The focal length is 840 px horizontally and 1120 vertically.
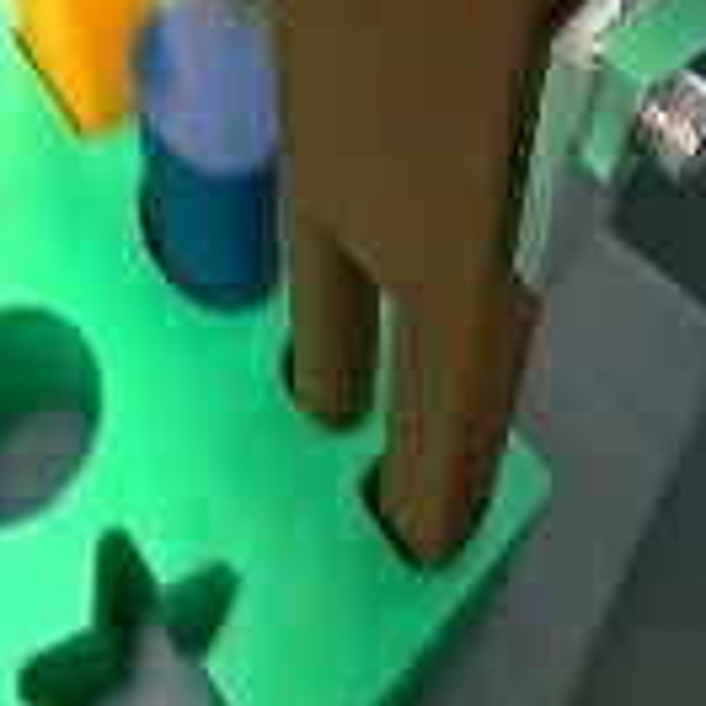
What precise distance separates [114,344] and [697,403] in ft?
0.689

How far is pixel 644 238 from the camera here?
13.04 inches

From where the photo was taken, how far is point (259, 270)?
0.245 m

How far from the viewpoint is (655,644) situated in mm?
259

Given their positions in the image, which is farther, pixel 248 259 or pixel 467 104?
pixel 248 259

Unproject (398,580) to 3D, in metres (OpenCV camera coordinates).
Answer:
(0.012, 0.045, 0.228)

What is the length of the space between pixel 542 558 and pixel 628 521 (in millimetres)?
33

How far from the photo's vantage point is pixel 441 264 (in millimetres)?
150

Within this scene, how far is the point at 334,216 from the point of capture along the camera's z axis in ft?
0.566

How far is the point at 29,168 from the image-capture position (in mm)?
269

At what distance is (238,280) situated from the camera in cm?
24.4

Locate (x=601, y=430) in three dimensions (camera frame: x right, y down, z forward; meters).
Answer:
(0.090, 0.021, 0.305)

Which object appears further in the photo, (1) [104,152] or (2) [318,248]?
(1) [104,152]

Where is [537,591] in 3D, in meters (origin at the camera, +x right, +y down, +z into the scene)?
(0.061, 0.058, 0.281)

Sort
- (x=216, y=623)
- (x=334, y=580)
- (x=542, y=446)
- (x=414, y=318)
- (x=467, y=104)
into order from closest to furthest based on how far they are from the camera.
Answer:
1. (x=467, y=104)
2. (x=414, y=318)
3. (x=334, y=580)
4. (x=216, y=623)
5. (x=542, y=446)

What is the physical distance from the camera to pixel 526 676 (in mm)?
271

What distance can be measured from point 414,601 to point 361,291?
6.6 centimetres

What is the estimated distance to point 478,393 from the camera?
0.551 ft

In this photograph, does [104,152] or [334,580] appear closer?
[334,580]

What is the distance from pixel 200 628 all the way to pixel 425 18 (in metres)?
0.170

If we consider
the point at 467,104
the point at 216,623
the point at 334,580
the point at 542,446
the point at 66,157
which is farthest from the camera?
the point at 542,446

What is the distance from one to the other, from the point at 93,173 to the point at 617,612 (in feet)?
0.662

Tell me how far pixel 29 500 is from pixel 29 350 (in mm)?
37
